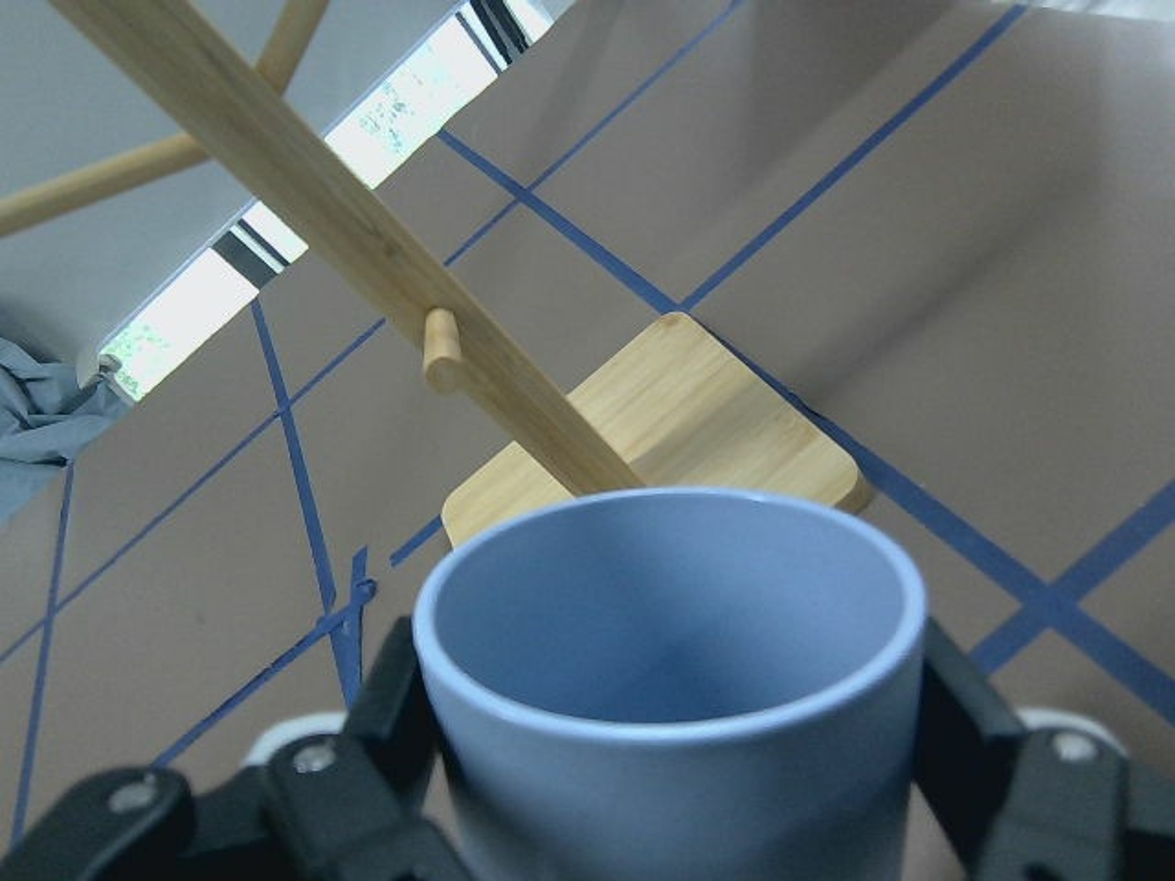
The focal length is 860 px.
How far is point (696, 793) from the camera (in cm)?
10.2
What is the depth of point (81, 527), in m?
0.718
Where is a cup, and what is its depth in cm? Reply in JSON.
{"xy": [674, 674], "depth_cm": 17.3}
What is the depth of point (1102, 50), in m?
0.385
